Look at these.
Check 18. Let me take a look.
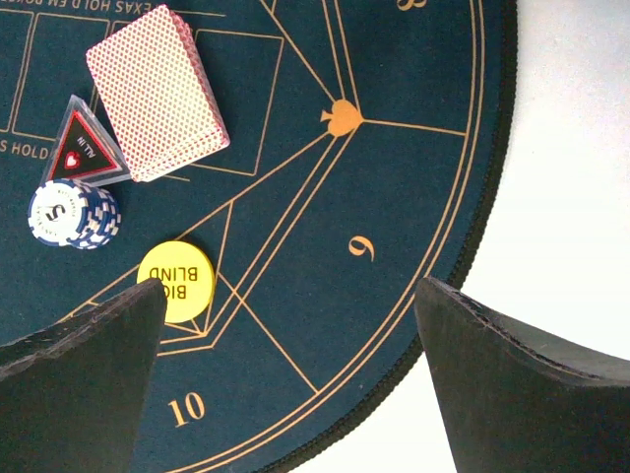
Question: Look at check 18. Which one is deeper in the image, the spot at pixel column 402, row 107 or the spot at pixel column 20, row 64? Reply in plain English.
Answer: The spot at pixel column 20, row 64 is the farther one.

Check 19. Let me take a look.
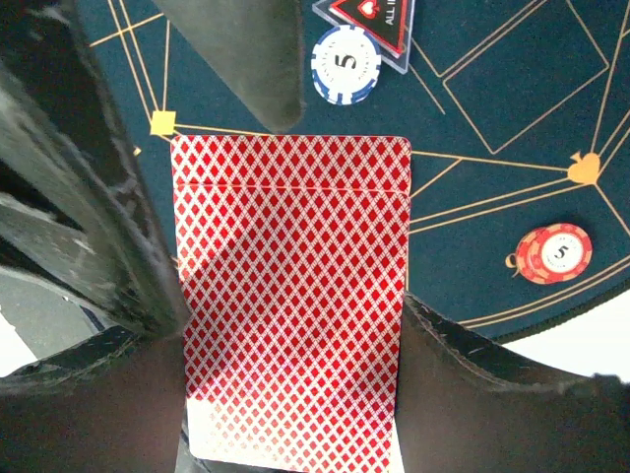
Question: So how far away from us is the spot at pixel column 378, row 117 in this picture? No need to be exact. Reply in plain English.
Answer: It's roughly 29 centimeters from the lens.

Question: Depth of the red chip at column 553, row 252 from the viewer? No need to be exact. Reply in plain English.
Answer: About 30 centimeters.

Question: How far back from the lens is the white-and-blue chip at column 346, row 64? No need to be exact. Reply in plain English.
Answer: The white-and-blue chip at column 346, row 64 sits about 25 centimeters away.

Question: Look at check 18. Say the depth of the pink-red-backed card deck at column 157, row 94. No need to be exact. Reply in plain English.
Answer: 26 centimeters, roughly.

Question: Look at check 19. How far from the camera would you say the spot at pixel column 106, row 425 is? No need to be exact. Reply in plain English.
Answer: I'd say 7 centimeters.

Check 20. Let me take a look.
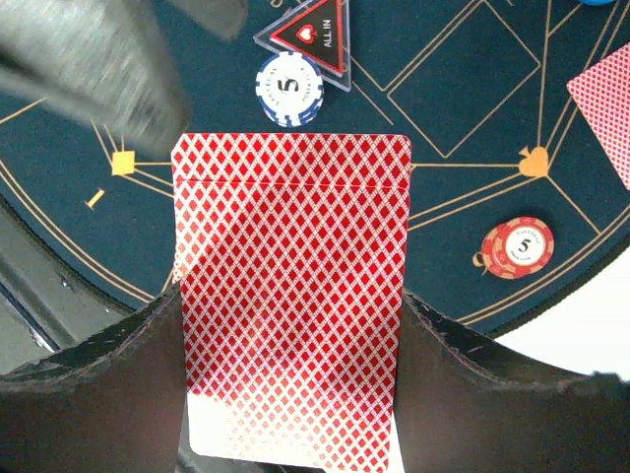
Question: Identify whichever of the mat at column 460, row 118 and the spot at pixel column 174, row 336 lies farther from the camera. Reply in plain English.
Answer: The mat at column 460, row 118 lies farther out.

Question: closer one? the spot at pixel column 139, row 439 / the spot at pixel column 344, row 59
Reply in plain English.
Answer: The spot at pixel column 139, row 439 is in front.

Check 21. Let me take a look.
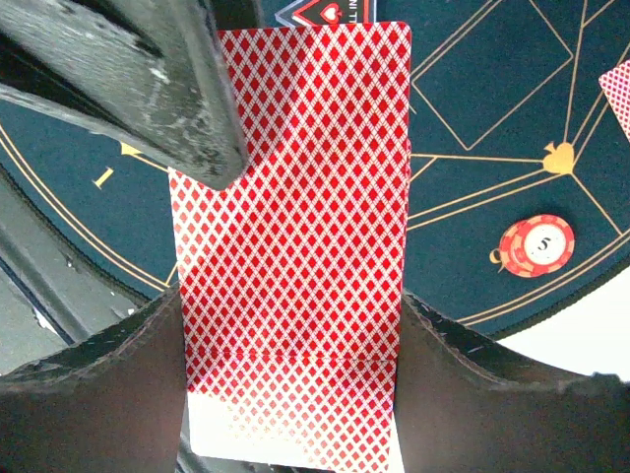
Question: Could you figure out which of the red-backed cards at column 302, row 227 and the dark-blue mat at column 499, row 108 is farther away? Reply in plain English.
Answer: My answer is the dark-blue mat.

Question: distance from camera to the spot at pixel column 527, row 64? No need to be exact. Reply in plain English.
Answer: Its depth is about 28 centimeters.

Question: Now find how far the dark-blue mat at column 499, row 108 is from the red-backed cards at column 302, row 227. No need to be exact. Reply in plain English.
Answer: 23 centimeters

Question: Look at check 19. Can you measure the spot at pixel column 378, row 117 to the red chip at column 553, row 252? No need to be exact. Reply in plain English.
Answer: approx 15 centimeters

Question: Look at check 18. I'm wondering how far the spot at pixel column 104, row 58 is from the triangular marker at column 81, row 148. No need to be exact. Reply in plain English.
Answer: About 6 centimeters.

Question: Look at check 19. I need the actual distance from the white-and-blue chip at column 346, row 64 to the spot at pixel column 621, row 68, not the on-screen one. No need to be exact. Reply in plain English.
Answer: About 18 centimeters.

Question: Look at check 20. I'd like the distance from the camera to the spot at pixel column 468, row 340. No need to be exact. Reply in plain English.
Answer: About 9 centimeters.

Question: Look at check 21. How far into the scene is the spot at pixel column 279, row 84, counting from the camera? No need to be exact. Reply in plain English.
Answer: The spot at pixel column 279, row 84 sits about 10 centimeters away.

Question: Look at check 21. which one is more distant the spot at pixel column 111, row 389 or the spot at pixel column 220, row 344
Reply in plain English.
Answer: The spot at pixel column 220, row 344 is deeper.

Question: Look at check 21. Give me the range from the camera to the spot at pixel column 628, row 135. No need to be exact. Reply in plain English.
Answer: About 29 centimeters from the camera.

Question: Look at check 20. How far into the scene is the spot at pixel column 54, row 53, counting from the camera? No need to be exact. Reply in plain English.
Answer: Approximately 8 centimeters.

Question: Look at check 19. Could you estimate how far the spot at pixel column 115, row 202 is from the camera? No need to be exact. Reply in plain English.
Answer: I'd estimate 6 centimeters.

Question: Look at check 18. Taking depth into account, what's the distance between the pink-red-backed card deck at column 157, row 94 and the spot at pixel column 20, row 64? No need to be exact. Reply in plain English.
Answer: That's roughly 13 centimeters.

